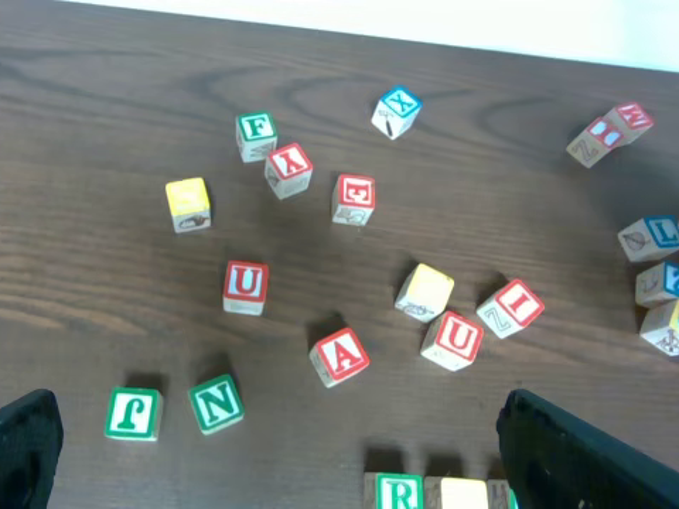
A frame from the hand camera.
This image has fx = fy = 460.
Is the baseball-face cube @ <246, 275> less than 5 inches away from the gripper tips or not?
No.
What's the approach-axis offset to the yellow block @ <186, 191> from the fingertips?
10.8 inches.
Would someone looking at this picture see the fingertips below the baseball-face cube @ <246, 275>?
Yes.
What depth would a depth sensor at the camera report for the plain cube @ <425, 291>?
13.6 inches.
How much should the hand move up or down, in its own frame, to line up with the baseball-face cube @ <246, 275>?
3.5 inches down.
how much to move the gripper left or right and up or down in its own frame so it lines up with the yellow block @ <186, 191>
2.8 inches left, 1.7 inches down.
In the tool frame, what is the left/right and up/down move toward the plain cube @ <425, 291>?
4.4 inches right, 4.1 inches down.
